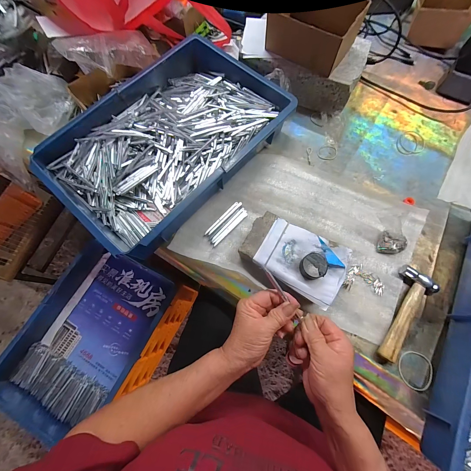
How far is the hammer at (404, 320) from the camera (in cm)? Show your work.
Edges: (429, 276), (378, 357)
Real span across the line of sight ≈ 15.8 cm
Apparent span = √((429 − 378)² + (357 − 276)²) = 96 px
Focal length ≈ 230 px
Distance = focal length × real span ÷ apparent span = 230 × 15.8 ÷ 96 = 37.9 cm
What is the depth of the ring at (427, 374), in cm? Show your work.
Edges: (415, 351), (415, 391)
Real span across the line of sight ≈ 6.3 cm
Apparent span = 391 − 351 = 40 px
Distance = focal length × real span ÷ apparent span = 230 × 6.3 ÷ 40 = 36.2 cm
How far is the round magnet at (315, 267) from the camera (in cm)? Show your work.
Edges: (299, 266), (328, 266)
Real span across the line of sight ≈ 4.6 cm
Apparent span = 328 − 299 = 29 px
Distance = focal length × real span ÷ apparent span = 230 × 4.6 ÷ 29 = 36.5 cm
